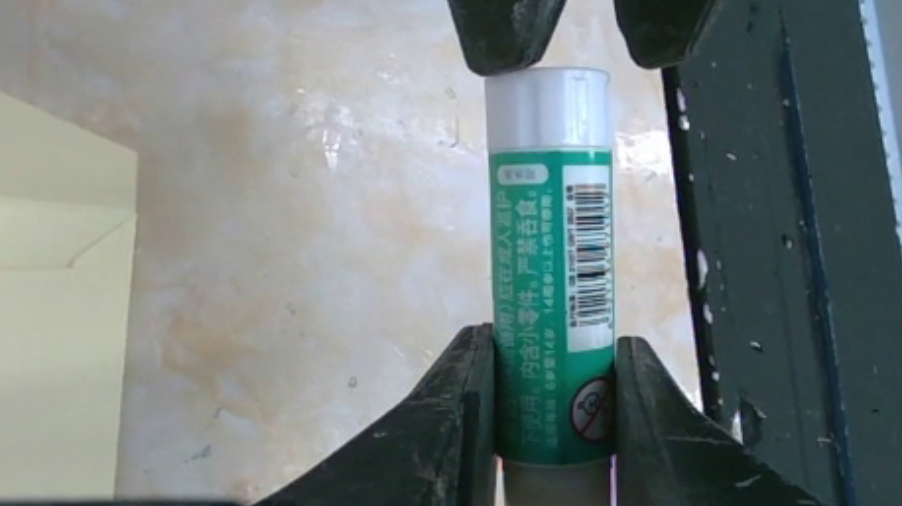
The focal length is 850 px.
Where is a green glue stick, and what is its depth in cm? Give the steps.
Position in the image: (548, 101)
Opposite edges: (495, 308), (613, 307)
Size in the image = sqrt((613 - 495)**2 + (308 - 307)**2) = 118 px
Real size ~ 1.8 cm
Distance from the camera = focal length * real size / size in the image = 850 * 1.8 / 118 = 13.0 cm
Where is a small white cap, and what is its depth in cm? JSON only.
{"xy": [554, 493], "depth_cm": 12.9}
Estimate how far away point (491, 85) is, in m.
0.13
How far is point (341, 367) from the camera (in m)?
0.26
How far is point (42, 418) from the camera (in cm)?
21.4
